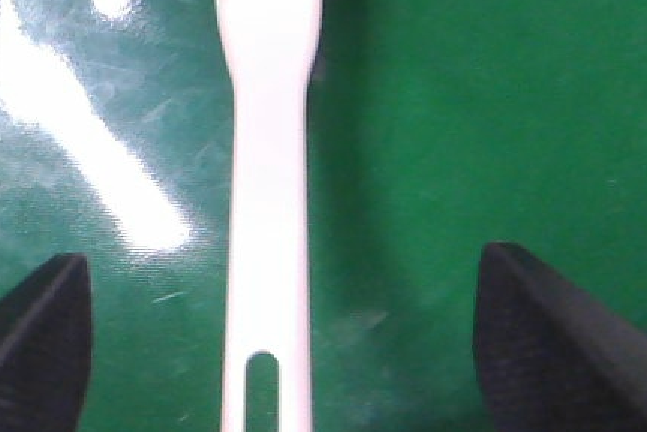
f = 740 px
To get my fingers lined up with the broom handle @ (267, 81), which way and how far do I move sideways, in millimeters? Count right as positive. -3
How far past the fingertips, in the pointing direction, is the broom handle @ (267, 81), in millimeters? 130
